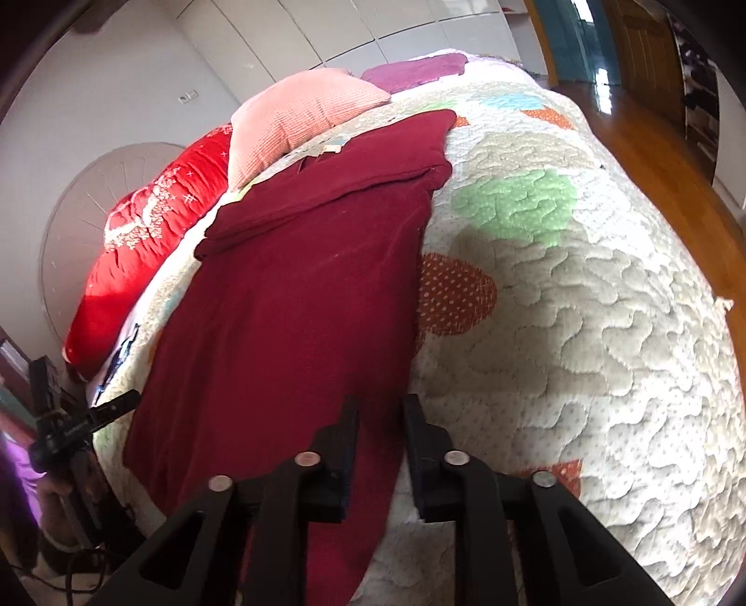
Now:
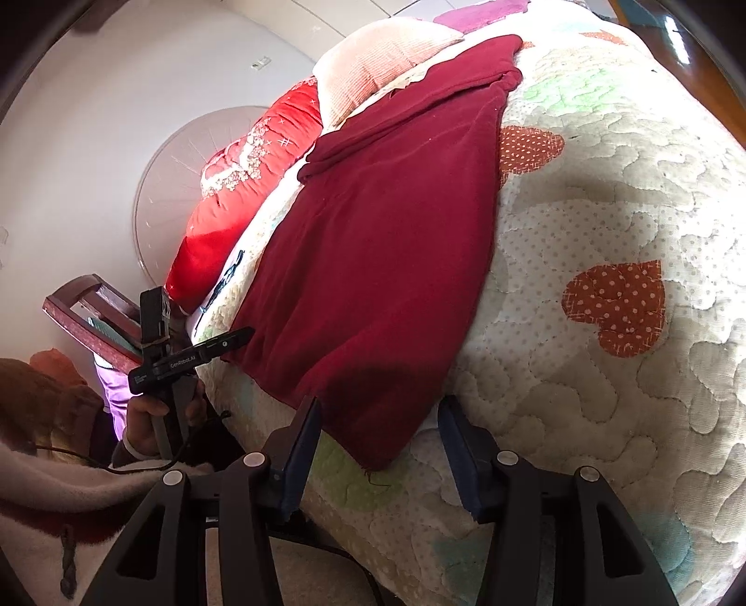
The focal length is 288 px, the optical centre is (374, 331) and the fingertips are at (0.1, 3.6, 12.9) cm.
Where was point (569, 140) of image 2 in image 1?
[502, 292]
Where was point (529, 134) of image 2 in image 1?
[454, 270]
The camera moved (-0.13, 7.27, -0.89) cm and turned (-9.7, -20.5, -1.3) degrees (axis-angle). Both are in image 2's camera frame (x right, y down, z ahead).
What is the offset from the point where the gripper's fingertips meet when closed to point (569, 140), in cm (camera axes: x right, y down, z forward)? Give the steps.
Match in image 1: (502, 292)
Lens distortion: too large to triangulate
Depth ≈ 11.3 cm
Right of the camera ≈ 11.5 cm
Down from the camera ≈ -11.3 cm
Offset = (right, down, depth) - fingertips = (11.5, -11.3, 11.3) - (0.1, 3.6, 12.9) = (11.4, -14.9, -1.6) cm
Between the fingers? no
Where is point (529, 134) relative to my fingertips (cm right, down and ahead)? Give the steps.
Match in image 1: (454, 270)
Lens distortion: too large to triangulate
Depth ≈ 13.9 cm
Right of the camera ≈ 10.4 cm
Down from the camera ≈ -13.2 cm
Offset = (right, down, depth) - fingertips = (10.4, -13.2, 13.9) - (0.1, 3.6, 12.9) = (10.3, -16.8, 1.0) cm
Between the fingers? no
